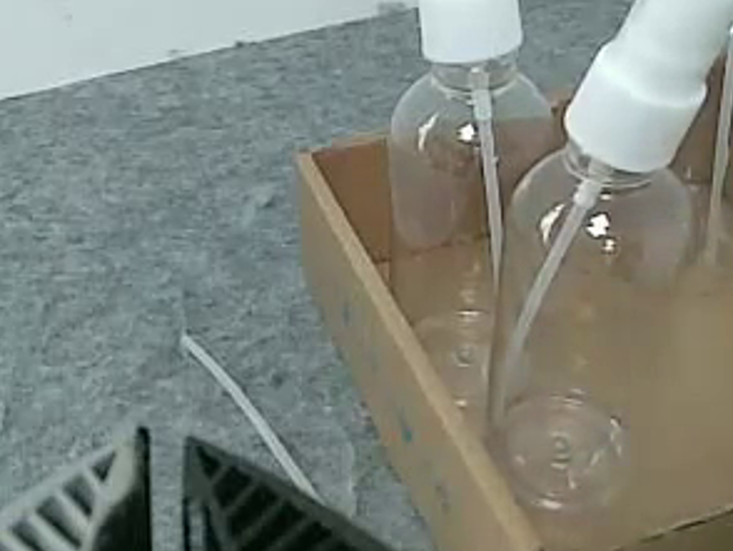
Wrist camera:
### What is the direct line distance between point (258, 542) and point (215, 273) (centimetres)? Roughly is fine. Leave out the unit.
23

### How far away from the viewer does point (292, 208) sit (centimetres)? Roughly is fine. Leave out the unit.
36

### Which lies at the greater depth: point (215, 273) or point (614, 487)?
point (215, 273)

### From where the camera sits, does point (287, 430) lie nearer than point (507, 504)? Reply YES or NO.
NO

